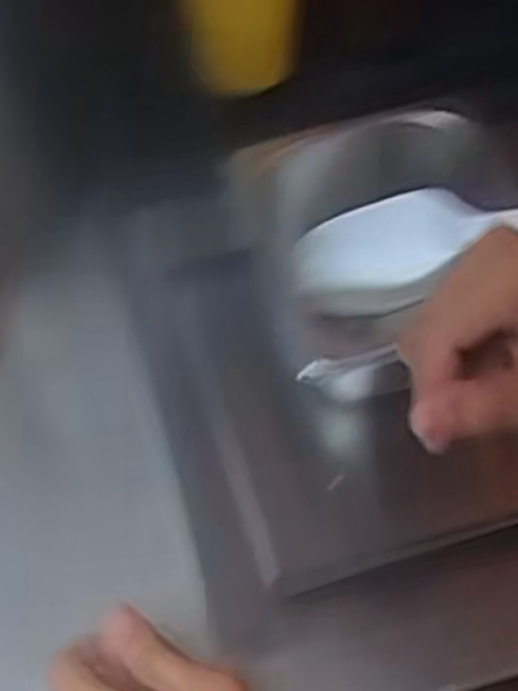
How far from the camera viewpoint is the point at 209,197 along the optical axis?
664 millimetres

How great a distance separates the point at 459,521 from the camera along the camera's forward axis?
1.912ft

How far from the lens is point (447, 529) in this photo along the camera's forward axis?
0.580 m

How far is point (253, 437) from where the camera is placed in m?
0.645

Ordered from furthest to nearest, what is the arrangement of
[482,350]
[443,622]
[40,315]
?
[40,315] → [443,622] → [482,350]

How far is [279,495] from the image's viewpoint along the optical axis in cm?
60.6

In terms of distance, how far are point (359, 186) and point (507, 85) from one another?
0.133 metres

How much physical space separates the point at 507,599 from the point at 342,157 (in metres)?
0.292

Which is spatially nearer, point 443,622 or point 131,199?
point 443,622

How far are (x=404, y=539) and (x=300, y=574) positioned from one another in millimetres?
65

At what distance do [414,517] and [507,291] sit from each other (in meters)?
0.232

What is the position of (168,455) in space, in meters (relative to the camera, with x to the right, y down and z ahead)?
(-0.061, 0.074, 0.668)

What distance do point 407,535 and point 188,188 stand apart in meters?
0.262

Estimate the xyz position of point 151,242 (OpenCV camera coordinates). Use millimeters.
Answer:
(-70, -66, 673)

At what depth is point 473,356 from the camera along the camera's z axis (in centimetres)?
39.6

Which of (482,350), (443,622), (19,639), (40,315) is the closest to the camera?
(482,350)

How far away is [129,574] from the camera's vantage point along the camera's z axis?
0.636m

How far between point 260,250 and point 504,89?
0.197 metres

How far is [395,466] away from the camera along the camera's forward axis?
0.609 meters

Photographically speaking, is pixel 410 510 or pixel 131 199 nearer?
pixel 410 510

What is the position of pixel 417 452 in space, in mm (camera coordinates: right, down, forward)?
(98, 67, 618)

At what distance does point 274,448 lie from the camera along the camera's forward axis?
2.091ft

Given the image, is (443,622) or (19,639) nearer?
(443,622)
